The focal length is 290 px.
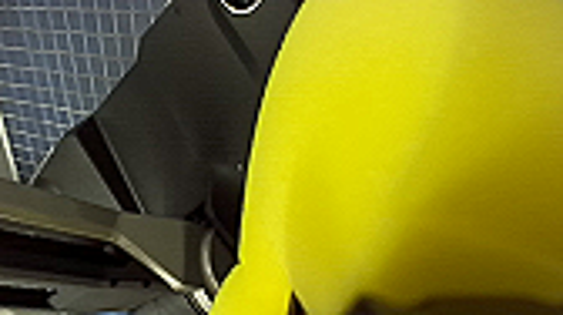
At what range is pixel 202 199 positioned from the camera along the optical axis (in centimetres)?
42.4

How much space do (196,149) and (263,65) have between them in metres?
0.156

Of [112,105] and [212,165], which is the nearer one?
[212,165]

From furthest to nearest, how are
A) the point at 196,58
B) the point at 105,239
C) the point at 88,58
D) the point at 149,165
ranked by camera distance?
1. the point at 88,58
2. the point at 149,165
3. the point at 196,58
4. the point at 105,239

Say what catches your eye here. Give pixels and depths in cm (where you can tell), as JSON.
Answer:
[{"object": "yellow sponge", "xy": [403, 152]}, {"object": "blue tiled floor", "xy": [68, 68], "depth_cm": 79.6}]

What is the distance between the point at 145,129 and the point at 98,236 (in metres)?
0.220

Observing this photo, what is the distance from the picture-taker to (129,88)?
18.10 inches

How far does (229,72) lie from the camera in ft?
1.078

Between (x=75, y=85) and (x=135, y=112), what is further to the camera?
(x=75, y=85)

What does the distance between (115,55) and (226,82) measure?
548 millimetres

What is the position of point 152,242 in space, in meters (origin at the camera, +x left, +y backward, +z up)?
(0.124, -0.299, -0.085)

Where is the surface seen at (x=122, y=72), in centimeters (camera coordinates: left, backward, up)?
(38.3, -73.8, 22.3)

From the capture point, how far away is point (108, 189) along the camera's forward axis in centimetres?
47.5

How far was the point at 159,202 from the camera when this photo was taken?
0.460 metres

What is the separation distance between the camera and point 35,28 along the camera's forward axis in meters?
0.781

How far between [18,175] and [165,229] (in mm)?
1050

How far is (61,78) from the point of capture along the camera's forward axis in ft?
2.679

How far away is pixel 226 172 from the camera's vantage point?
369mm
